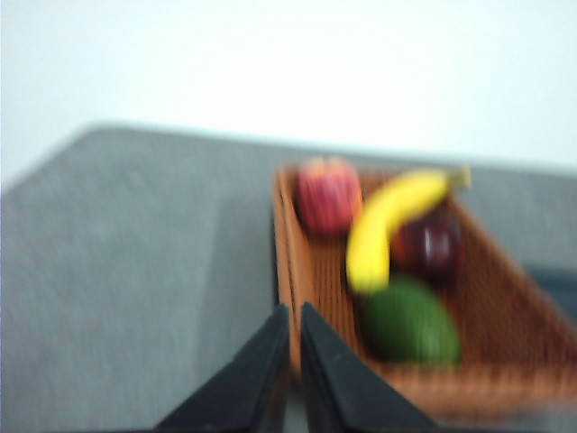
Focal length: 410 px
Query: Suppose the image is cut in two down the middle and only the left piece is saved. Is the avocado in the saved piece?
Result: no
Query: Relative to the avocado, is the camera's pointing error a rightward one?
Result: no
